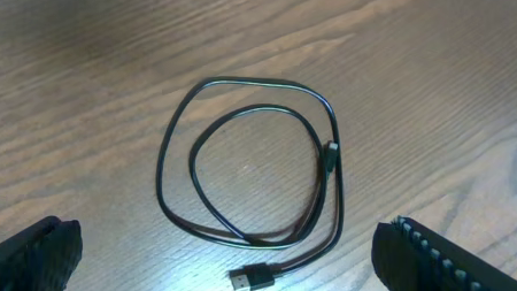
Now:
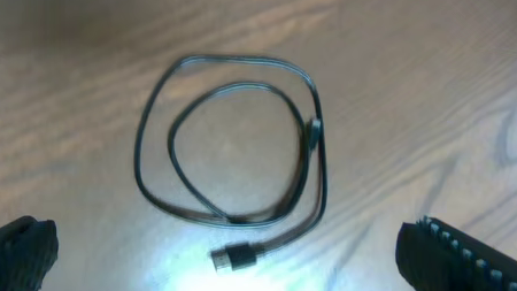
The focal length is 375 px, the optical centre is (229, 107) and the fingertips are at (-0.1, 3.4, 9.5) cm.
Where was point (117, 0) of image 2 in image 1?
[143, 22]
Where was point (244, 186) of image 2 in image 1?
[261, 207]
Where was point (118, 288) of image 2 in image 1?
out of view
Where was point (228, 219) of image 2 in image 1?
[246, 239]
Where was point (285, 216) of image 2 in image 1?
[302, 238]
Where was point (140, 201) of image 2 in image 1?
[161, 219]
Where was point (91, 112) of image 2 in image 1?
[116, 130]
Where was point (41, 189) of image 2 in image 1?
[66, 204]
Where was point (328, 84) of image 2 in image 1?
[344, 108]
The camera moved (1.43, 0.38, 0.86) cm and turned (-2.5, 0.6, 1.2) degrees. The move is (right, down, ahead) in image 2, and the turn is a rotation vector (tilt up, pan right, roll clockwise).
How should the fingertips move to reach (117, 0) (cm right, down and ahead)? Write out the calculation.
In image 1: (143, 22)
Lens distortion: small
Corrected for the turn = (143, 22) rotated by (2.5, -0.6, -1.2) degrees = (136, 6)
Shift in x = 136 - 117 = 19 px
Pixels from centre = 136 - 229 = -93 px
Depth = (focal length × move right - pixels from centre × move ahead) / shift = (375 × 1.43 - (-93) × 0.86) / 19 = (536.25 - (-79.98)) / 19 = 616.23 / 19 = 32.4 cm
Right of the camera = (x - centre x) × depth / focal length = (117 - 229) × 32.4 / 375 = -9.7 cm
Down from the camera = (y - centre y) × depth / focal length = (0 - 107) × 32.4 / 375 = -9.2 cm
From the fingertips = (right, down, depth) - fingertips = (-9.7, -9.2, 32.4) - (-0.1, 3.4, 9.5) = (-9.6, -12.6, 22.9) cm
Between the fingers? no
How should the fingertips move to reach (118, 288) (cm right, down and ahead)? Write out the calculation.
In image 1: out of view, so can't triangulate
Estimated depth ≈ 28.5 cm
Right of the camera ≈ -8.5 cm
Down from the camera ≈ 13.9 cm
From the fingertips = (right, down, depth) - fingertips = (-8.5, 13.9, 28.5) - (-0.1, 3.4, 9.5) = (-8.4, 10.5, 19.0) cm
Between the fingers? no
